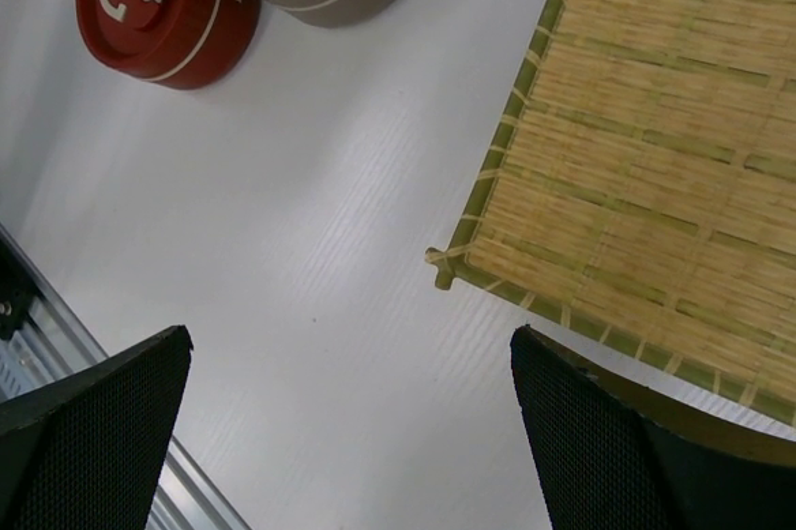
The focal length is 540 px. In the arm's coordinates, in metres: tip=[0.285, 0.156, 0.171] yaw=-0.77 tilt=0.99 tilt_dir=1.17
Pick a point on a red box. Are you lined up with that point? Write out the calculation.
Red box: pixel (171, 2)
Spot straight below the gripper: (490, 307)
Gap right in the picture ≈ -0.182 m
Gap up in the picture ≈ 0.185 m
Picture right, in the arm's axes = (cos(yaw), sin(yaw)) = (cos(-0.77), sin(-0.77)) = (0.718, -0.696)
Picture up, in the arm's axes = (-sin(yaw), cos(yaw)) = (0.696, 0.718)
Move = gap right × picture right + gap up × picture up = -0.182 × (0.718, -0.696) + 0.185 × (0.696, 0.718) = (-0.002, 0.260) m
Goal = tip + move = (0.285, 0.156) + (-0.002, 0.260) = (0.283, 0.416) m
Length of the move = √((-0.002)² + 0.260²) = 0.260 m
Lined up (within 0.02 m)? 0.260 ≥ 0.02, so no
